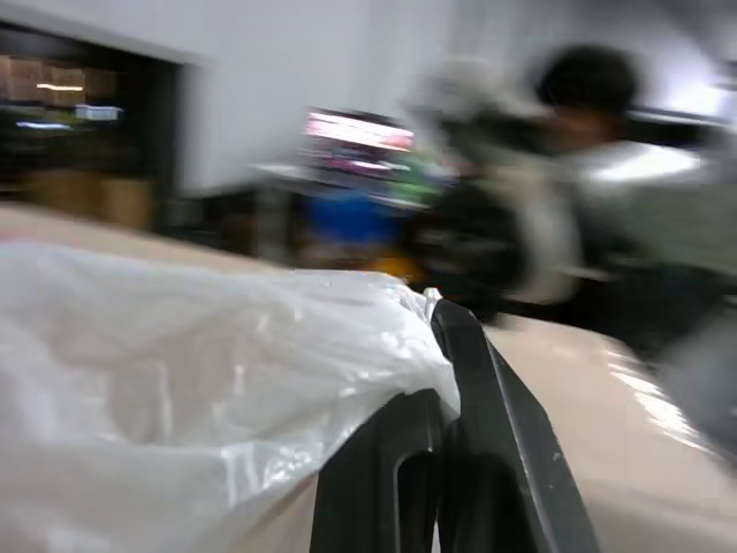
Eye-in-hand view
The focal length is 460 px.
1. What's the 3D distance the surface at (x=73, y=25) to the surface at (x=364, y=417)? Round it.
42 in.
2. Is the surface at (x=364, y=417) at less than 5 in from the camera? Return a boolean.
True
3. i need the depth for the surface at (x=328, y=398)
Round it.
3 in.
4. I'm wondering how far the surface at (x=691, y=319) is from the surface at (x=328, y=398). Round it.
36 in.
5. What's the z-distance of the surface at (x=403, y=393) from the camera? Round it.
3 in.
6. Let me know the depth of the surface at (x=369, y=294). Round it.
3 in.
